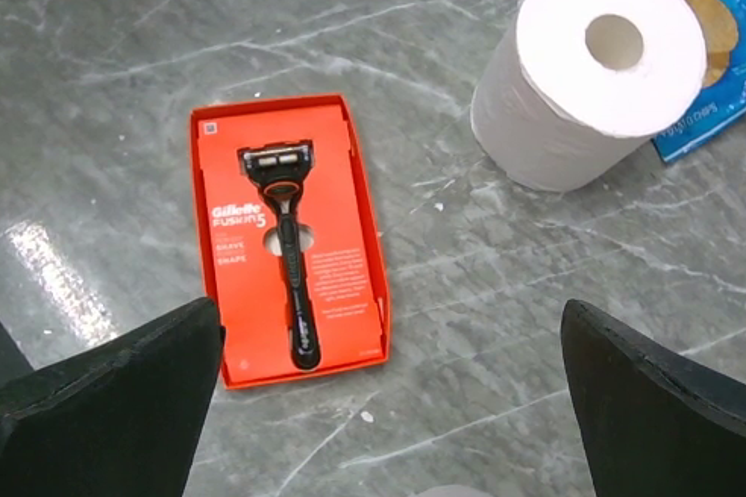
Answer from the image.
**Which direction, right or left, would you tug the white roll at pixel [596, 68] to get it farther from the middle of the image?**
right

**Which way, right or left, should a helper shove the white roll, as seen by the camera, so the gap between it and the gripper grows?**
right

